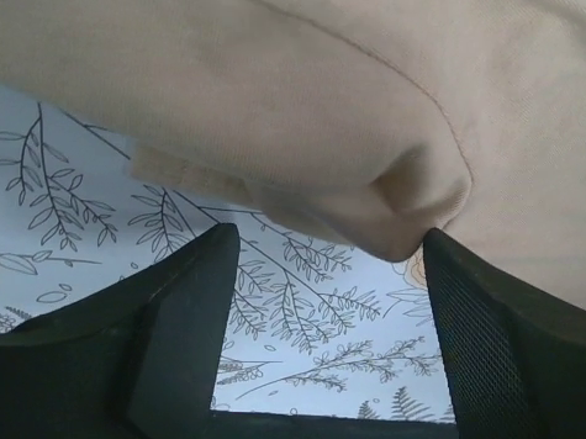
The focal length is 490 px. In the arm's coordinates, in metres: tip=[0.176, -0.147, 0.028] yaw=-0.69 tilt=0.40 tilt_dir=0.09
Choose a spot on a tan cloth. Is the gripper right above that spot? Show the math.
Tan cloth: pixel (374, 61)
Where the gripper would land: (326, 238)
Offset right in the picture ≈ 0.011 m
Offset up in the picture ≈ 0.057 m
Picture right, in the arm's axes = (cos(yaw), sin(yaw)) = (cos(-0.69), sin(-0.69)) = (0.771, -0.637)
Picture up, in the arm's axes = (-sin(yaw), cos(yaw)) = (0.637, 0.771)
Move = offset right × picture right + offset up × picture up = 0.011 × (0.771, -0.637) + 0.057 × (0.637, 0.771) = (0.045, 0.037) m
Target = tip + move = (0.176, -0.147) + (0.045, 0.037) = (0.221, -0.110) m
Distance to move = √(0.045² + 0.037²) = 0.058 m
Lined up (within 0.02 m)? 0.058 ≥ 0.02, so no
